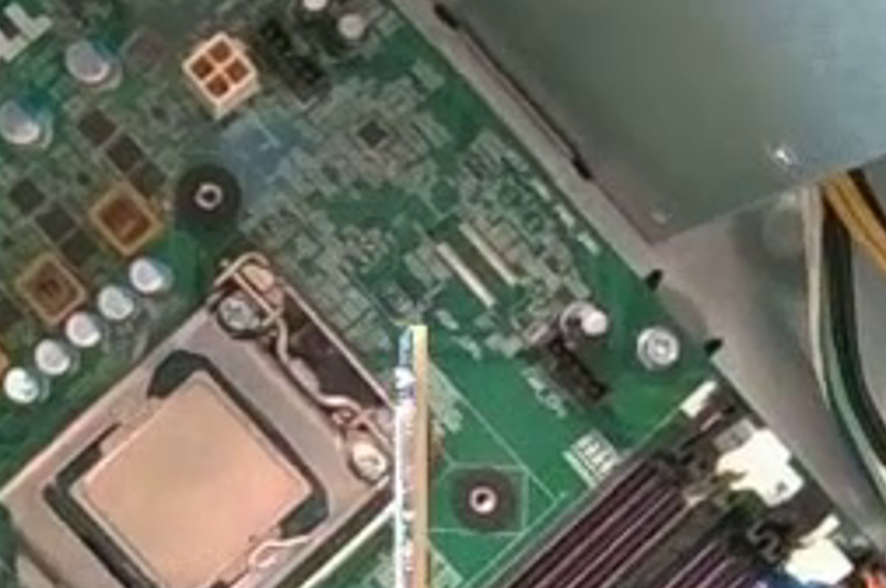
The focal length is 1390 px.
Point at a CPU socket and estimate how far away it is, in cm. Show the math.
Position in the image: (218, 474)
Edge pixels: (111, 393), (294, 586)
Size in pixels = √((294 - 111)² + (586 - 393)²) = 266 px
Actual size ≈ 4.8 cm
Depth = focal length · actual size / size in pixels = 1390 · 4.8 / 266 = 25.1 cm
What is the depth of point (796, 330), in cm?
27.3
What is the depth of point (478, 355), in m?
0.26
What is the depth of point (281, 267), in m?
0.26
